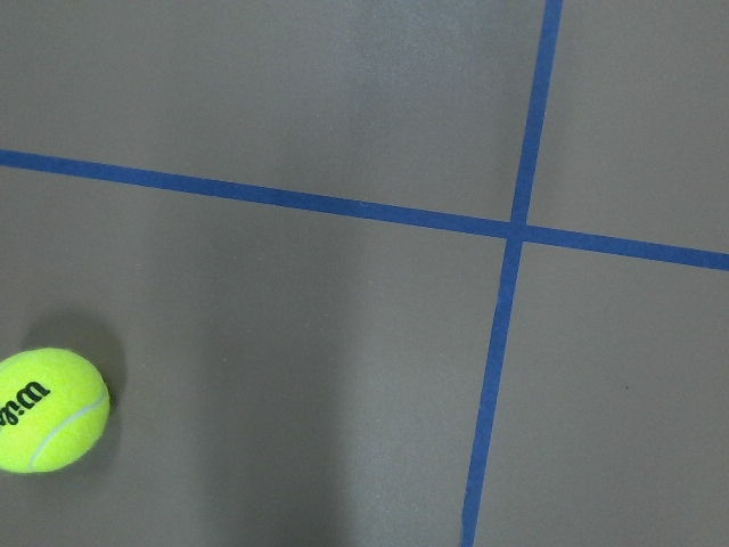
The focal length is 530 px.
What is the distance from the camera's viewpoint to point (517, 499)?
0.328 metres

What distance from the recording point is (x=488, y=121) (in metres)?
0.318

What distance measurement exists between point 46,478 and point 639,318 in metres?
0.388

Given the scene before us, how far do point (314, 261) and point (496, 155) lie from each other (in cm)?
12.8

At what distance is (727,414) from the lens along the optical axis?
12.65 inches

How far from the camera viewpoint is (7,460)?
271mm

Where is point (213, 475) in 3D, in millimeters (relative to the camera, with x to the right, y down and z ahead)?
(-96, 130, 334)

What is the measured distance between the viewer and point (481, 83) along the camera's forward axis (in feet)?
1.041

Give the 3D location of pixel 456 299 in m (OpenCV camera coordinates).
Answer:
(0.056, 0.017, 0.324)

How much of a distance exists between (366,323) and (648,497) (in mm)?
206

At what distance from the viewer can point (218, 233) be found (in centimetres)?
32.7

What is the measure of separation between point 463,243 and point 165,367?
7.95 inches

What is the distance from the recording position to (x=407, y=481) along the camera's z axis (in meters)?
0.330

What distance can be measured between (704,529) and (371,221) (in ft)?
0.925

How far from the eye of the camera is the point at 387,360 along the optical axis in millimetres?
327

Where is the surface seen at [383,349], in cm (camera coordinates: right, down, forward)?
(1.2, 4.8, 32.7)

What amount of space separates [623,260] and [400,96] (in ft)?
0.552

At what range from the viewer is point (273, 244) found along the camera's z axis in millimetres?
326
